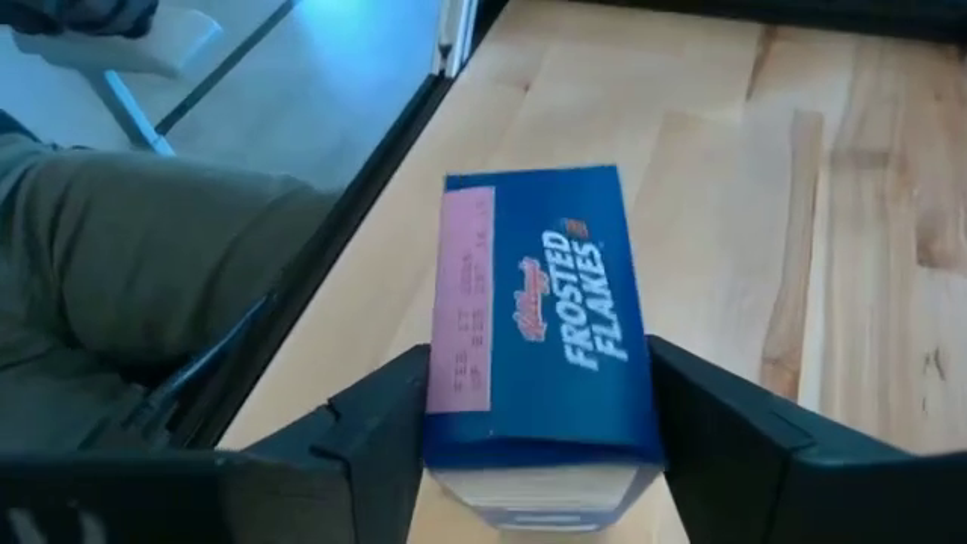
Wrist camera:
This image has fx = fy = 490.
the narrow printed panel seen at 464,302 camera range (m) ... 0.099
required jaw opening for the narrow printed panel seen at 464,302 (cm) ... 1.1
